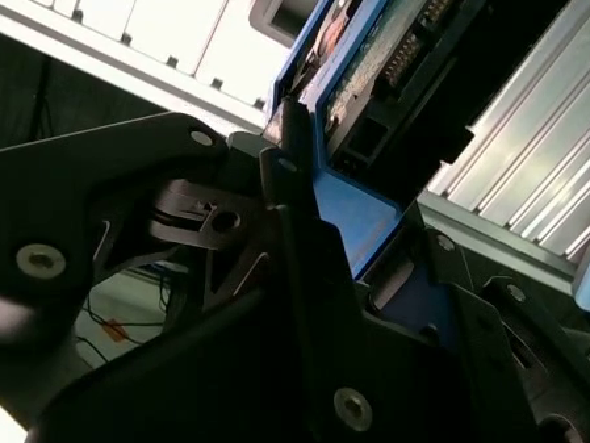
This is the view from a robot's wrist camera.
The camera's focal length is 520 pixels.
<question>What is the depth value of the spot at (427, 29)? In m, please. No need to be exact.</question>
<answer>around 0.12 meters</answer>
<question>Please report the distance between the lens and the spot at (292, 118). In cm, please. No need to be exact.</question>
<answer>around 14 centimeters</answer>
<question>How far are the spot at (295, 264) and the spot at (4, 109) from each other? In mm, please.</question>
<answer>around 1428 millimeters</answer>
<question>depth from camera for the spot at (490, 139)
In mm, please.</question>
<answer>around 465 millimeters</answer>
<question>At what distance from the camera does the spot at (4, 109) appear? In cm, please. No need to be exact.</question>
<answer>around 128 centimeters</answer>
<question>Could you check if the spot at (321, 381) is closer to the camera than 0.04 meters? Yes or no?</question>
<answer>no</answer>
